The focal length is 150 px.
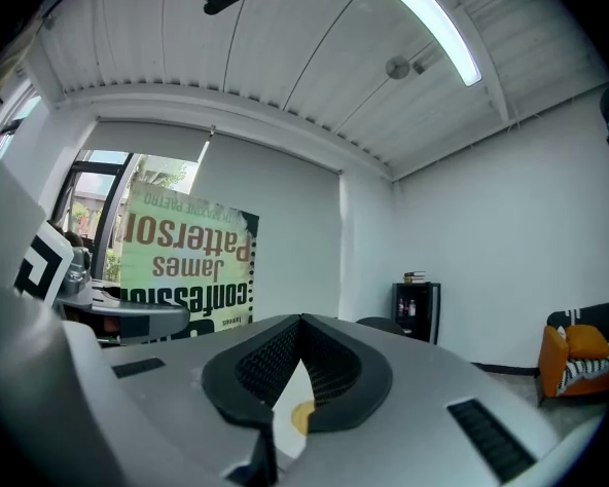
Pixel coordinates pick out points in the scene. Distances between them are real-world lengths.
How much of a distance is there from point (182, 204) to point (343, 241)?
5.962 feet

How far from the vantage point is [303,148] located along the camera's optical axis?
66.32 inches

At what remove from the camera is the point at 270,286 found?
1399 millimetres

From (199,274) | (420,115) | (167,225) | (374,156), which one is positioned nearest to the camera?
(167,225)

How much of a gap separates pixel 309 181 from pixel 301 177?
0.335 ft

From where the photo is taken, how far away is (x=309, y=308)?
5.047 ft

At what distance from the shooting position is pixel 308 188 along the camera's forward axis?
1785mm

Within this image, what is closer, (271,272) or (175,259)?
(175,259)

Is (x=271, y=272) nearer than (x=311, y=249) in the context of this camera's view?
Yes

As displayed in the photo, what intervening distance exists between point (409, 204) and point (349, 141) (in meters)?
1.317

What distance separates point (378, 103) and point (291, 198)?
1.457 m

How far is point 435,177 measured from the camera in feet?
5.725

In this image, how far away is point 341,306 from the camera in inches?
66.91

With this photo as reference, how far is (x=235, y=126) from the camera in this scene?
1.350 m

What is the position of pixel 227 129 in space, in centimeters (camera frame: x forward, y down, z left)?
(137.4, -125.6, 84.4)

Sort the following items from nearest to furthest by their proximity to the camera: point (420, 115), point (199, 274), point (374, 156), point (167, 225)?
point (167, 225), point (199, 274), point (420, 115), point (374, 156)

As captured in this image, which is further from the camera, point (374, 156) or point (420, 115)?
point (374, 156)

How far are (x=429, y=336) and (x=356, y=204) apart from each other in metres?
1.744

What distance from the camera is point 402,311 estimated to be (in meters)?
1.539

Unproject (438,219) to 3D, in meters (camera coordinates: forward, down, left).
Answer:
(1.703, -0.316, -1.805)

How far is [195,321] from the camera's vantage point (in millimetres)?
191

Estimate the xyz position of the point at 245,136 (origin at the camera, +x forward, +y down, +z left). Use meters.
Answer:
(1.477, -1.216, 0.666)

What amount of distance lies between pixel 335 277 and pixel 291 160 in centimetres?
149.9
